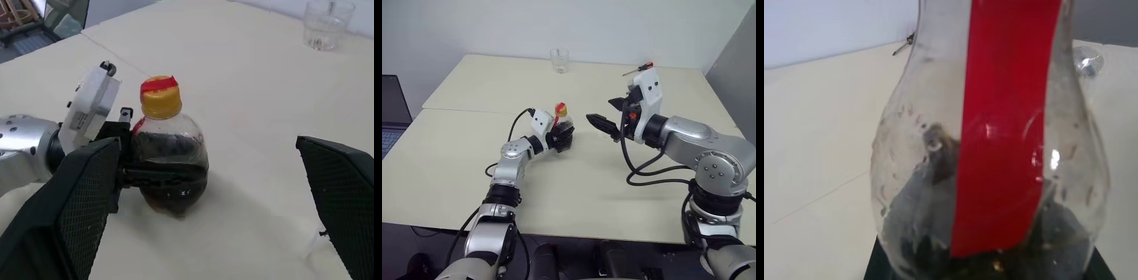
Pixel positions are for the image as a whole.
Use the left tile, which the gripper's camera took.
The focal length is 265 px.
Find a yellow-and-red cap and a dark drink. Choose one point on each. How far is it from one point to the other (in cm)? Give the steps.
Yellow-and-red cap: at (160, 97), depth ~ 19.4 cm
Dark drink: at (176, 198), depth ~ 23.9 cm
Gap across the image ~ 8.8 cm
Depth gap = 23.9 - 19.4 = 4.5 cm
Total distance = sqrt(gap across the image**2 + depth gap**2) = sqrt(8.8**2 + 4.5**2) = 9.9 cm
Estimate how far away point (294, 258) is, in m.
0.25
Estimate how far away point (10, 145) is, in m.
0.23
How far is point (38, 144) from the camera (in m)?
0.23
